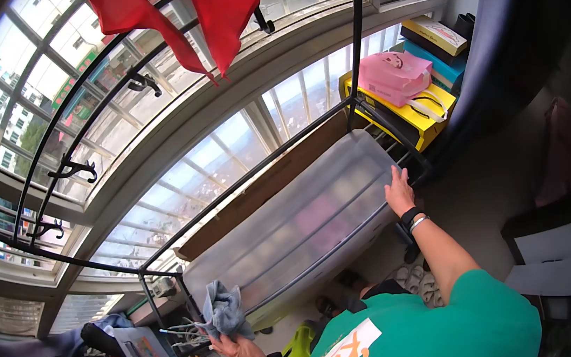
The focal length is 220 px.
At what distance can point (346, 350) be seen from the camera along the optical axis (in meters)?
0.201

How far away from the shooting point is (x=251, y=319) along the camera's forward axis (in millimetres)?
564

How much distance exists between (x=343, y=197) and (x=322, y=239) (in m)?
0.164

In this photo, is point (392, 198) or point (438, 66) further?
point (438, 66)

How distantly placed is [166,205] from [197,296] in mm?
1176

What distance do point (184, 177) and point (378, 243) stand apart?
1.620m

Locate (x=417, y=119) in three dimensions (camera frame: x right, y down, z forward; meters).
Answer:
(0.403, -0.186, 0.553)

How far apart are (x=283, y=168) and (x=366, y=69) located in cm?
43.3

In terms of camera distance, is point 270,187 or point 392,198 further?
point 270,187

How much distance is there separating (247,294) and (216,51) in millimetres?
646

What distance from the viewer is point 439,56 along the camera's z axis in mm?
528

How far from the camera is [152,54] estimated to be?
170 millimetres

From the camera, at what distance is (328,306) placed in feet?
3.417

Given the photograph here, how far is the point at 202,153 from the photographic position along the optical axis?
1.625m

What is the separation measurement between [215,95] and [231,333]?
487 mm

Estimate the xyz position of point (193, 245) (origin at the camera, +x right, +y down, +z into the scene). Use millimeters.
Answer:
(-316, 228, 669)

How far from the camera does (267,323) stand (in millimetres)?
707

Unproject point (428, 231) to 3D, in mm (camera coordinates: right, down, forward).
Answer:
(294, 104, 362)

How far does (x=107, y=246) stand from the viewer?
0.552 metres

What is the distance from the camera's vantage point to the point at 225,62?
8.73 inches
